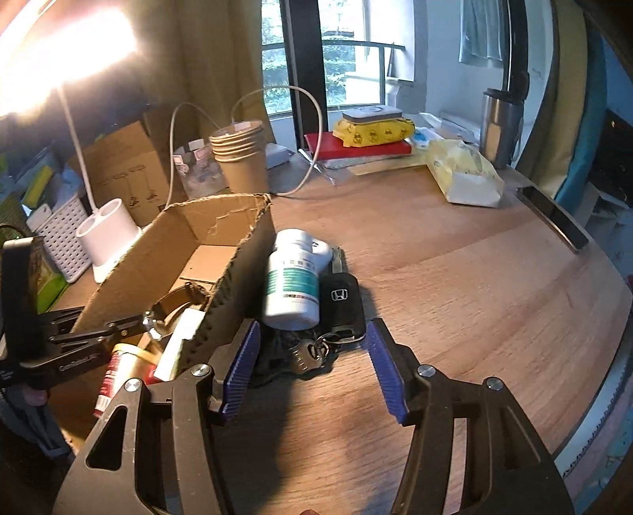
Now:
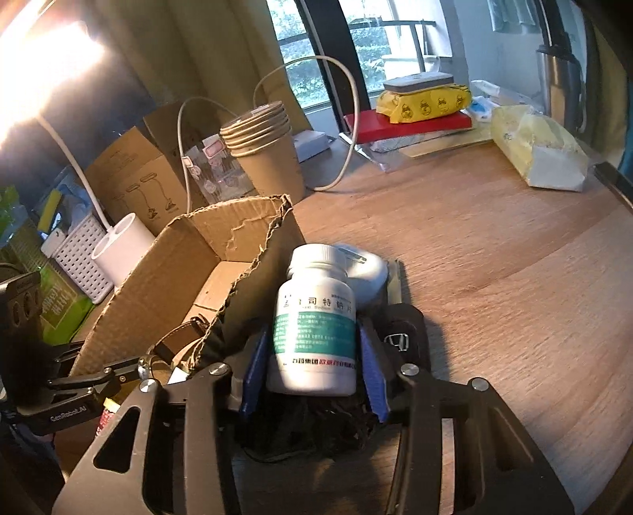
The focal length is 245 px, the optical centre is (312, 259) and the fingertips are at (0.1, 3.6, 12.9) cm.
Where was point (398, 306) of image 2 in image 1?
[341, 274]
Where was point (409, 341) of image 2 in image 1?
[348, 294]
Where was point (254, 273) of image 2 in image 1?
[243, 250]
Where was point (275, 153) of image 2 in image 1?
[253, 163]
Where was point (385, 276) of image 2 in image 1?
[330, 257]
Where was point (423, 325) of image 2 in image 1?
[357, 288]
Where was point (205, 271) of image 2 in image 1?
[189, 251]
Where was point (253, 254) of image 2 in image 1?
[234, 237]
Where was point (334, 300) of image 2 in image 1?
[305, 262]
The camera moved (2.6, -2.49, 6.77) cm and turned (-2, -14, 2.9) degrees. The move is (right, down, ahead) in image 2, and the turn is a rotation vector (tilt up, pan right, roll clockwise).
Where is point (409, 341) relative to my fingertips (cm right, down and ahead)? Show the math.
Same point in image 1: (348, 294)
Lens distortion: too large to triangulate
Depth by eye ≈ 11.6 cm
Right of the camera ≈ 5.1 cm
Down from the camera ≈ 4.3 cm
Offset = (right, down, depth) - fingertips = (5.1, 4.3, 11.6) - (0.1, 3.6, 12.9) = (5.0, 0.7, -1.3) cm
Between the fingers? maybe
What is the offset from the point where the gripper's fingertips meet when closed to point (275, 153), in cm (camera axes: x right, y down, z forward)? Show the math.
Same point in image 1: (253, 163)
Lens distortion: too large to triangulate
Depth by eye ≈ 22.8 cm
Right of the camera ≈ -3.7 cm
Down from the camera ≈ -10.7 cm
Offset = (right, down, depth) - fingertips = (-3.7, -10.7, 22.8) - (0.1, 3.6, 12.9) = (-3.8, -14.3, 9.9) cm
Between the fingers? no
